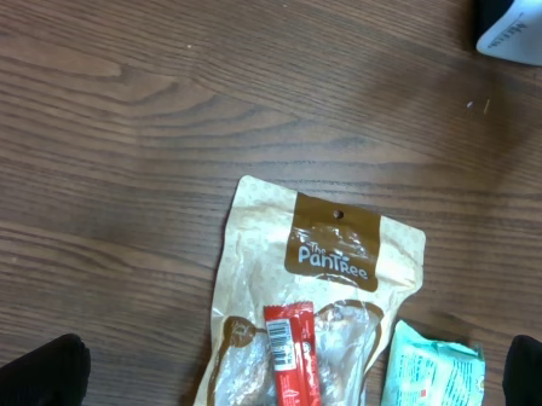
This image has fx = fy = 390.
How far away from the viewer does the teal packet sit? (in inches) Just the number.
3.3
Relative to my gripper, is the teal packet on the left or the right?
right
